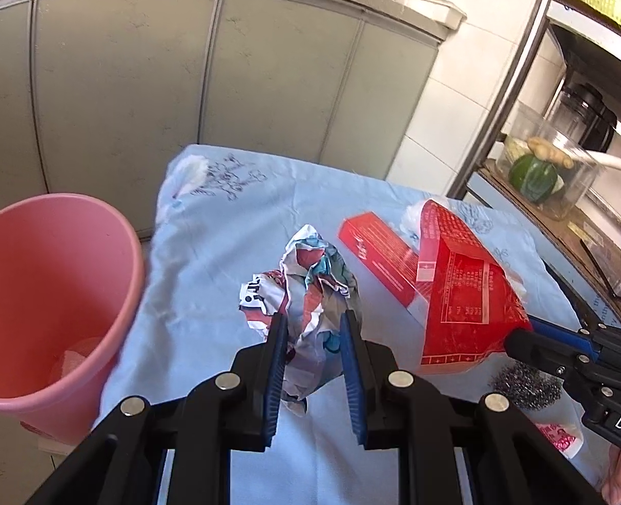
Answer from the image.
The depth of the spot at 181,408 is 74 millimeters.
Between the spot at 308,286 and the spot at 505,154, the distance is 577 millimeters.
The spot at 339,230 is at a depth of 322 millimeters.
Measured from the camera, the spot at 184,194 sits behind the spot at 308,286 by 165 millimeters.
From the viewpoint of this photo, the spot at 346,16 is 646 millimeters away.
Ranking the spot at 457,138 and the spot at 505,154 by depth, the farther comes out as the spot at 457,138.
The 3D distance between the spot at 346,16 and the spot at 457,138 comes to 561 millimeters.
